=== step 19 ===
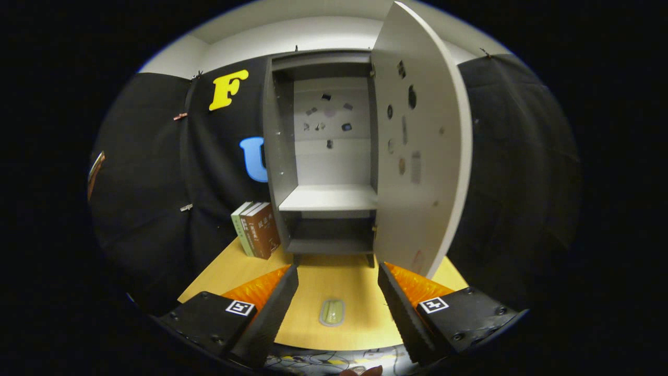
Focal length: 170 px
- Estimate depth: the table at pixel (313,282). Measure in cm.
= 57.3
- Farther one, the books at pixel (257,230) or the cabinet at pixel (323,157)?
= cabinet
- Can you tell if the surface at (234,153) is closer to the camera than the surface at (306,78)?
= Nope
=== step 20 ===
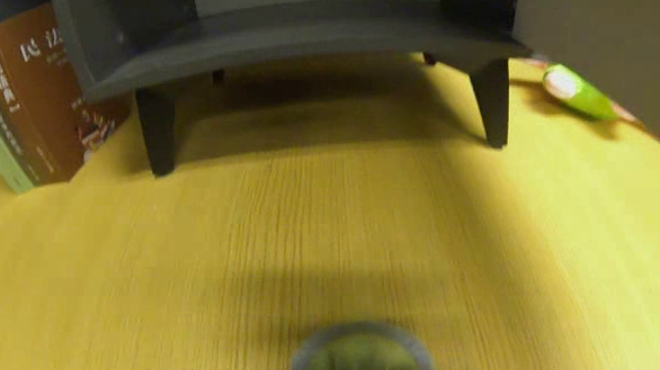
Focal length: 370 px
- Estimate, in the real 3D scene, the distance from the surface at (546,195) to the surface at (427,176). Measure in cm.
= 10.4
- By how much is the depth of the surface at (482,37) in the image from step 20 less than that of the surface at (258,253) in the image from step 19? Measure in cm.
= 42.7
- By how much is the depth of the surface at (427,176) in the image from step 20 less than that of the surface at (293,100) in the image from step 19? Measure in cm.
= 31.5
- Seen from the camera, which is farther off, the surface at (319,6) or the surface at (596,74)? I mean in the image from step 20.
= surface at (319,6)
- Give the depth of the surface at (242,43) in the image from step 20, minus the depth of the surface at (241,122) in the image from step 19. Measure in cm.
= -47.0
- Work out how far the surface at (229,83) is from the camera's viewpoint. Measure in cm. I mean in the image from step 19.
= 63.1
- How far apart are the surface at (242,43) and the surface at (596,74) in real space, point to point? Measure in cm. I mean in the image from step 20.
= 24.2
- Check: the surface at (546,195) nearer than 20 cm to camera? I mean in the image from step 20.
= Nope
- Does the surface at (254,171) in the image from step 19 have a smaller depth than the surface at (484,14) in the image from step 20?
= Nope
